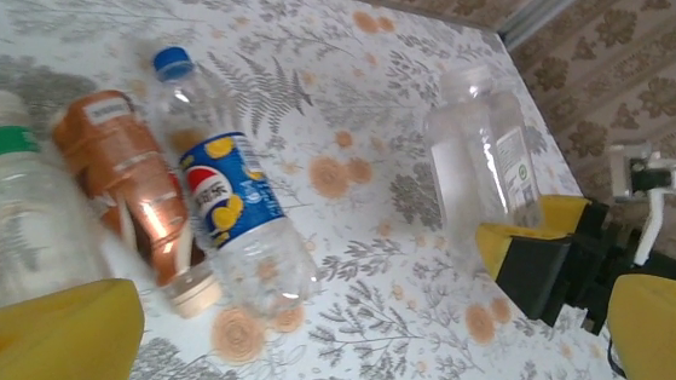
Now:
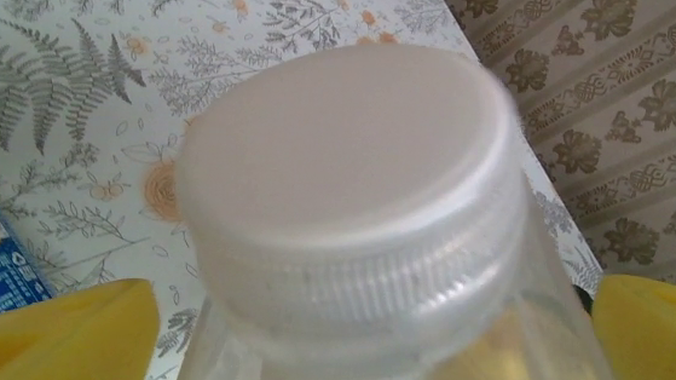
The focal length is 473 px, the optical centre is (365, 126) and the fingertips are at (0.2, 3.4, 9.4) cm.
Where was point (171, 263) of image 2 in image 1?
[325, 223]
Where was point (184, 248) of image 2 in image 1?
[332, 216]
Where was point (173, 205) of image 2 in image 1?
[327, 186]
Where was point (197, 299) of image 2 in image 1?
[340, 251]
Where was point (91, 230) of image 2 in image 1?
[281, 191]
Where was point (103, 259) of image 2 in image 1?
[287, 210]
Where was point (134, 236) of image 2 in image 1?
[305, 201]
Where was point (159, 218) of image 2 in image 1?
[318, 193]
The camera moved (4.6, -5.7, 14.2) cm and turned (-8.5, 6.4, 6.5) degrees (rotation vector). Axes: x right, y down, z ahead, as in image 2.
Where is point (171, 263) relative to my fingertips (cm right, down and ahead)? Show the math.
In image 1: (325, 223)
Lens distortion: small
Without the rotation = (325, 223) rotated by (8.5, -6.4, -6.5) degrees = (280, 159)
Parallax in x = 280 - 171 = 109 px
Pixels from centre = 280 - 365 = -85 px
Depth = (focal length * move right - pixels from centre * move ahead) / parallax = (473 * 4.6 - (-85) * 14.2) / 109 = (2175.8 - (-1207)) / 109 = 3382.8 / 109 = 31.0 cm
Right of the camera ≈ -12.9 cm
Down from the camera ≈ 9.1 cm
From the fingertips = (right, down, depth) - fingertips = (-12.9, 9.1, 31.0) - (0.2, 3.4, 9.4) = (-13.1, 5.7, 21.6) cm
If I closed now, would that point be between the fingertips? no
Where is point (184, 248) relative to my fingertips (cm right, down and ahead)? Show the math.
In image 1: (332, 216)
Lens distortion: small
Without the rotation = (332, 216) rotated by (8.5, -6.4, -6.5) degrees = (286, 152)
Parallax in x = 286 - 184 = 102 px
Pixels from centre = 286 - 365 = -79 px
Depth = (focal length * move right - pixels from centre * move ahead) / parallax = (473 * 4.6 - (-79) * 14.2) / 102 = (2175.8 - (-1121.8)) / 102 = 3297.6 / 102 = 32.3 cm
Right of the camera = (x - centre x) * depth / focal length = (184 - 365) * 32.3 / 473 = -12.4 cm
Down from the camera = (y - centre y) * depth / focal length = (248 - 126) * 32.3 / 473 = 8.3 cm
From the fingertips = (right, down, depth) - fingertips = (-12.4, 8.3, 32.3) - (0.2, 3.4, 9.4) = (-12.6, 4.9, 22.9) cm
If I closed now, would that point be between the fingertips? no
